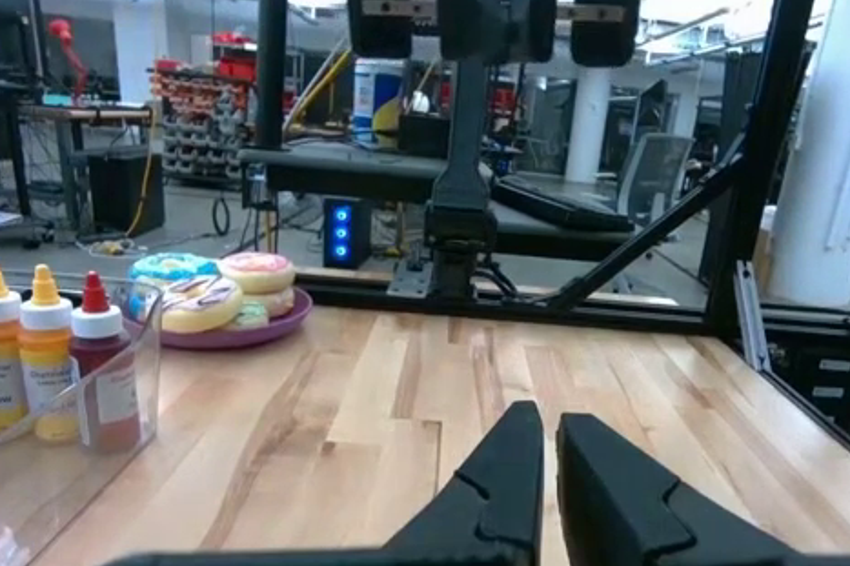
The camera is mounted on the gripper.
[request] Quick sanity check: is the bottles at [26, 350] closer than 99cm to the end effector tips?
[reply] Yes
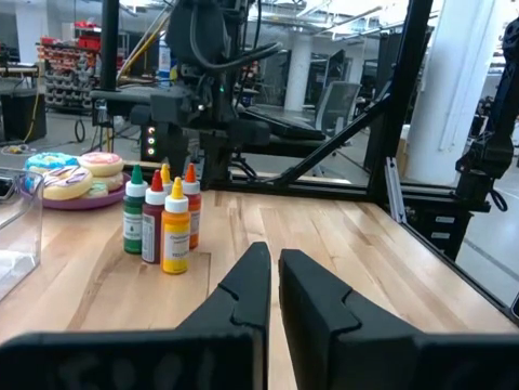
[request] Quick sanity check: is the food coloring at [156, 215] closer than 20cm to the end effector tips?
[reply] No
